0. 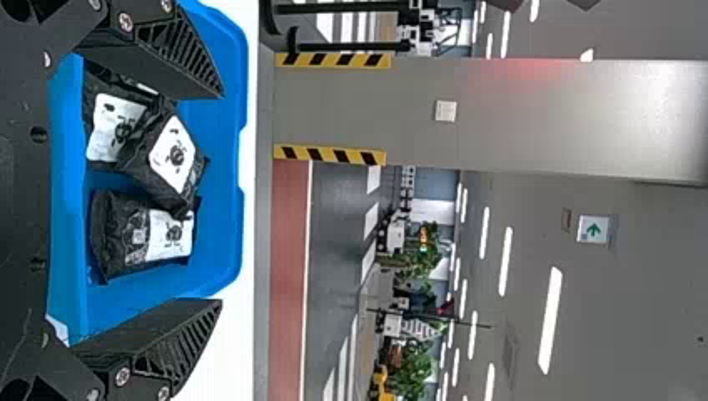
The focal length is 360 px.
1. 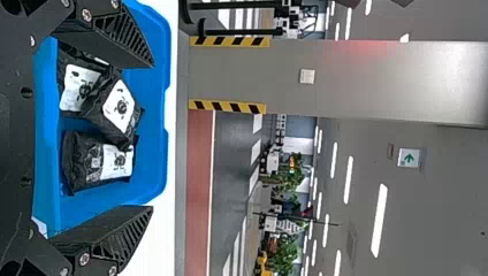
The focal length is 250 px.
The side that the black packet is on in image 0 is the left.
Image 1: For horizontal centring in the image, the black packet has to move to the right.
